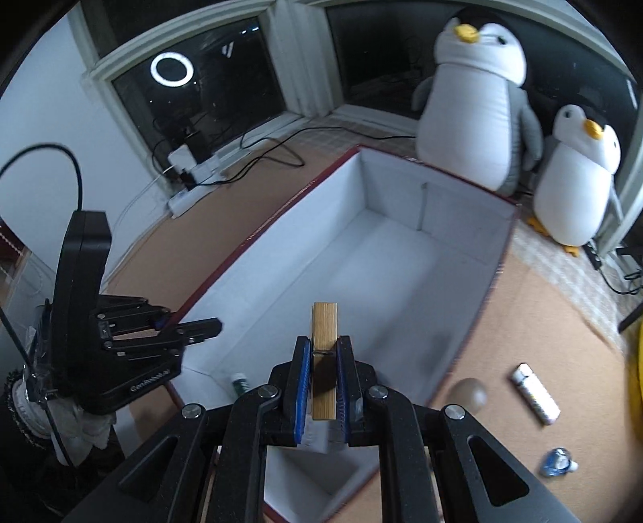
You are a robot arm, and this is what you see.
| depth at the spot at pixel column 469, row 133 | 24.3 cm |
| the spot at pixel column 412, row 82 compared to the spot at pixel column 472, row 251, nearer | the spot at pixel column 472, row 251 |
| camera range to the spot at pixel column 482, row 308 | 13.6 cm |
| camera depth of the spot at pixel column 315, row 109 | 54.4 cm |
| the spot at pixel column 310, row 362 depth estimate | 10.9 cm |
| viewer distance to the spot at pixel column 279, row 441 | 6.3 cm |
